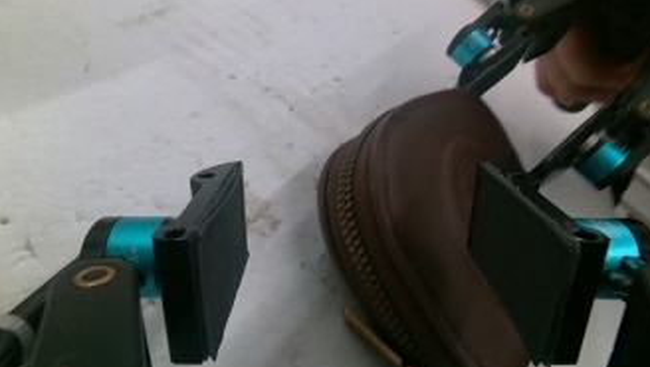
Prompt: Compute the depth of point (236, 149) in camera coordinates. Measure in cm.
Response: The depth of point (236, 149) is 15.1 centimeters.

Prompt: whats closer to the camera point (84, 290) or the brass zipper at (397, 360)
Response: The nearer to the camera, of point (84, 290) and the brass zipper at (397, 360), is point (84, 290).

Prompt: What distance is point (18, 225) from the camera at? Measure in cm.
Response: Measured from the camera, point (18, 225) is 9.8 centimeters away.

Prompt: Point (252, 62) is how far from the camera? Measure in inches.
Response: From the lens, point (252, 62) is about 7.5 inches away.

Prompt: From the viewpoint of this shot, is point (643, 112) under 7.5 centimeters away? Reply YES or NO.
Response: NO

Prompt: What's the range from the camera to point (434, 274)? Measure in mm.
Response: Point (434, 274) is at a depth of 100 millimeters.

